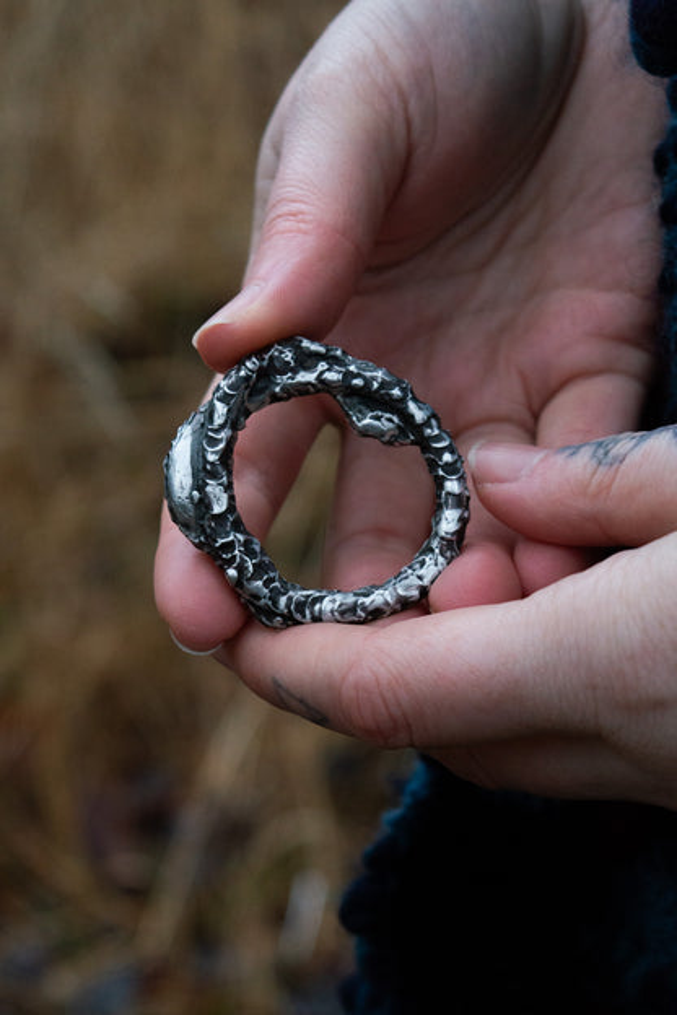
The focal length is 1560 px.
1. Ignore everything else; how wide is the textured metal ring at (370, 420) (metres)? Reply in plain English.
I'd put it at 0.052 m.
